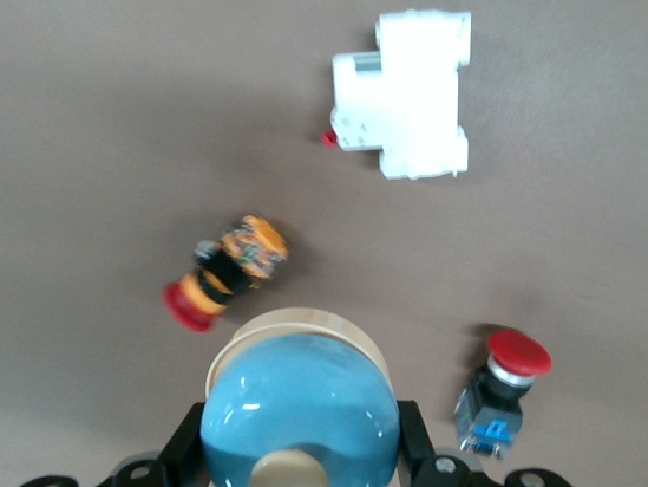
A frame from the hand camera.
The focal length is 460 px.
The depth of pixel (135, 72) is 11 in.
Along the camera's viewing axis, pixel (599, 115) is 10 in out.
Looking through the camera, pixel (472, 141) is about 10 in away.
